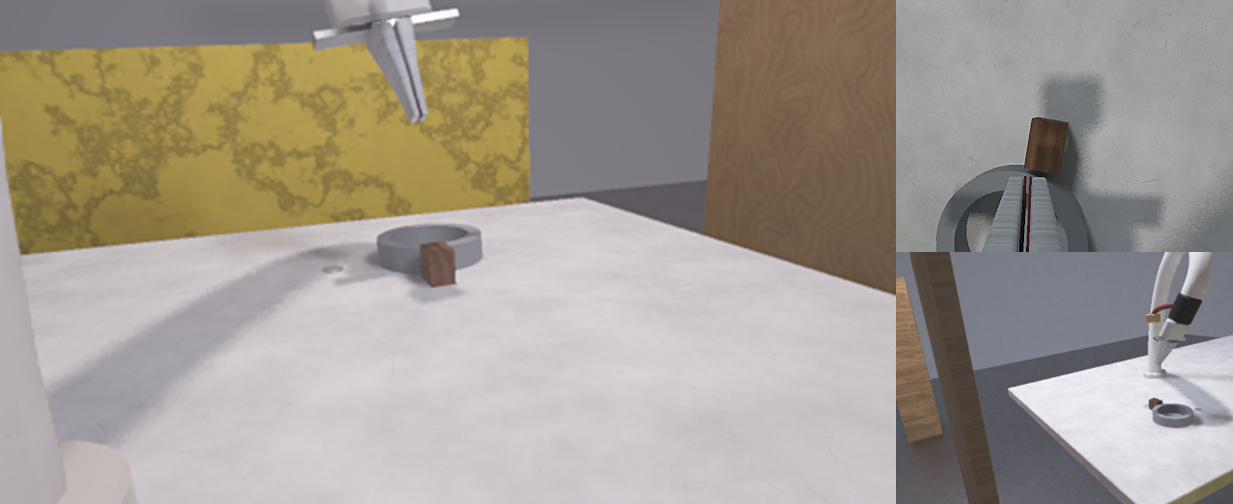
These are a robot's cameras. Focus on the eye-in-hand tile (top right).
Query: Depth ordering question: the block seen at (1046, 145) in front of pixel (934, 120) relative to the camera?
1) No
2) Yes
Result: 2
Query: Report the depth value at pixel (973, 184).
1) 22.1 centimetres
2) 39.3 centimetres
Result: 1
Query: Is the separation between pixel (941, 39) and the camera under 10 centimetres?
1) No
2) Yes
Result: 1
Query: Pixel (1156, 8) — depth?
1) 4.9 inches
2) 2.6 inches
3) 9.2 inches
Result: 3
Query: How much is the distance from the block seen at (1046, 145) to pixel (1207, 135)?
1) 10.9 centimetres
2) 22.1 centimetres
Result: 1
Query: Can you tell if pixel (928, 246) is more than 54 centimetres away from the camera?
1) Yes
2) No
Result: 2
